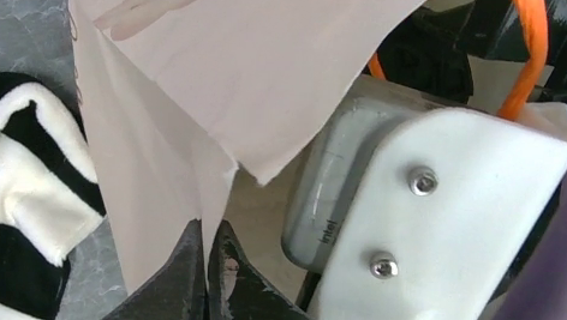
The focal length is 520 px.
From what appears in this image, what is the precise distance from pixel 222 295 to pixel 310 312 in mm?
36

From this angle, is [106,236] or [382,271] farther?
[106,236]

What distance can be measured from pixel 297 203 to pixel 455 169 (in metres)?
0.032

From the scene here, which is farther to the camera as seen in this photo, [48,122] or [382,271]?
[48,122]

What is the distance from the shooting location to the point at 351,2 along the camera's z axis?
95 millimetres

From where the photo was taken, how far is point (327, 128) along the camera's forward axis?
10.4 cm

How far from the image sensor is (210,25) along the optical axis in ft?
0.373

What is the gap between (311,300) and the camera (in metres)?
0.119

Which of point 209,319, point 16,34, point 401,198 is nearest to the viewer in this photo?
point 209,319

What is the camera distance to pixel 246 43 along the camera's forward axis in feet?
0.350

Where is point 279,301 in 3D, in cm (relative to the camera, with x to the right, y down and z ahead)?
(-0.1, 2.4, 8.9)

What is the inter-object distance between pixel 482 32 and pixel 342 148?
7.2 centimetres

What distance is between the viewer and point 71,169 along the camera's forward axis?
33.5cm

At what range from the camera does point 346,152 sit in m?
0.107

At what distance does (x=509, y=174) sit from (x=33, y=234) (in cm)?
31.0

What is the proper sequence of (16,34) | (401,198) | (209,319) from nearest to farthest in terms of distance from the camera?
(209,319) < (401,198) < (16,34)

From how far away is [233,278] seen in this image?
0.098 metres

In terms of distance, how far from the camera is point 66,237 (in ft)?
1.094

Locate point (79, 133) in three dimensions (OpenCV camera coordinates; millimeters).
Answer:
(-137, -18, 335)

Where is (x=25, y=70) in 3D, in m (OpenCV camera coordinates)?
(-0.172, -0.060, 0.328)

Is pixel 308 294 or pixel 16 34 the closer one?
pixel 308 294

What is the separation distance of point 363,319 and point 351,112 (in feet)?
0.152

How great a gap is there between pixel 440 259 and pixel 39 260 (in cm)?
29.8
